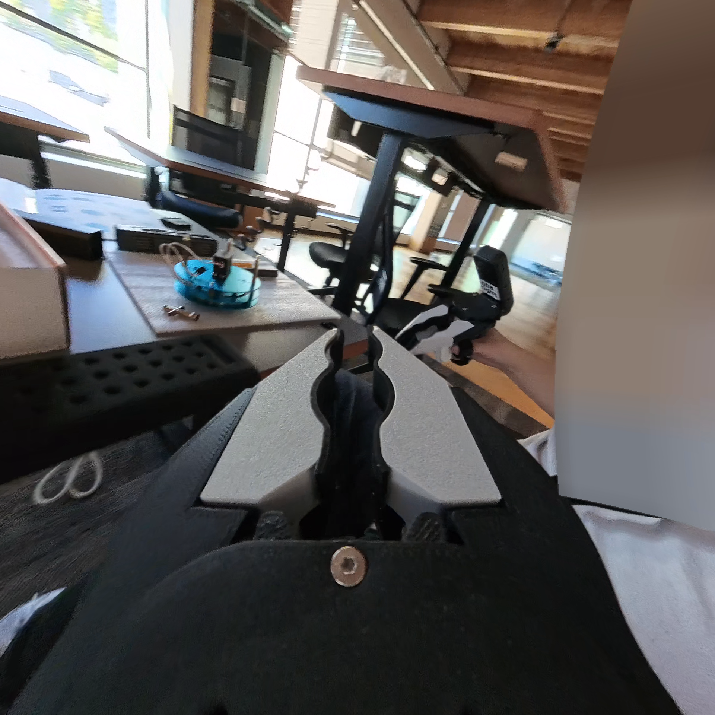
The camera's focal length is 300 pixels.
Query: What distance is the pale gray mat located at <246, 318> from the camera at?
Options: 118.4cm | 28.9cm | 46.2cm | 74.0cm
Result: 46.2cm
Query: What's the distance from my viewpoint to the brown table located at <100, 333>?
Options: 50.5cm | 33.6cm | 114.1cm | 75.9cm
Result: 33.6cm
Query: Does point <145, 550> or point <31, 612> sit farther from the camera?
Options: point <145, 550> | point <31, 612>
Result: point <31, 612>
